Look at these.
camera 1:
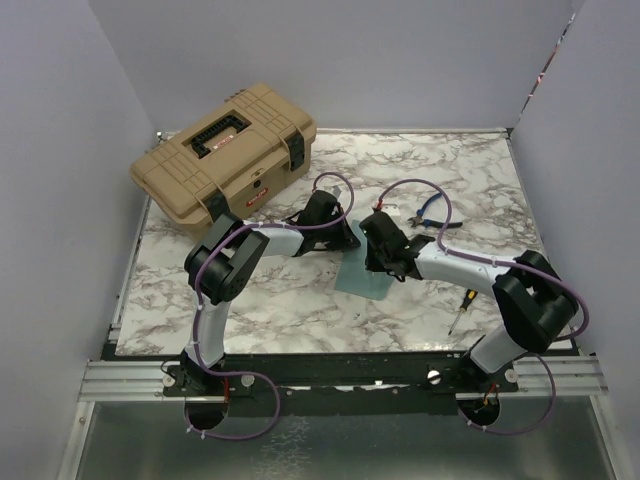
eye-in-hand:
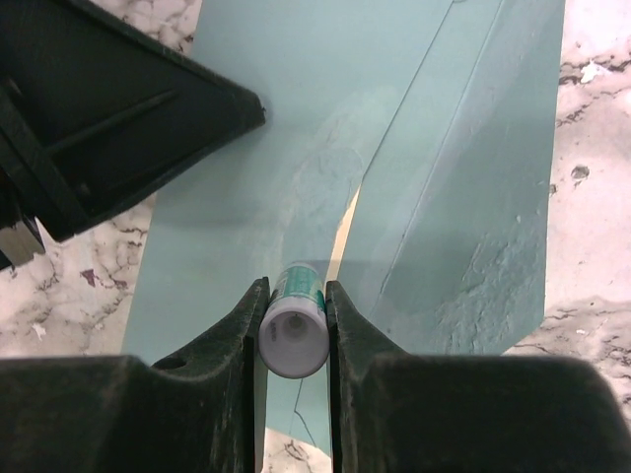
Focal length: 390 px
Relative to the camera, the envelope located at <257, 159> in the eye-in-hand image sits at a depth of 165 millimetres.
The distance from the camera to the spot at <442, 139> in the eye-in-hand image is 156 millimetres.
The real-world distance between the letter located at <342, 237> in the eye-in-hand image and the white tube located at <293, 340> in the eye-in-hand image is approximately 69 millimetres.
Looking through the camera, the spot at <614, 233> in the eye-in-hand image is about 156 millimetres away.
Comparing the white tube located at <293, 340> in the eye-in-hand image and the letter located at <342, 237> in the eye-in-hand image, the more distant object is the letter.
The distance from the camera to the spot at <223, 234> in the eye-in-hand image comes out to 175 millimetres.
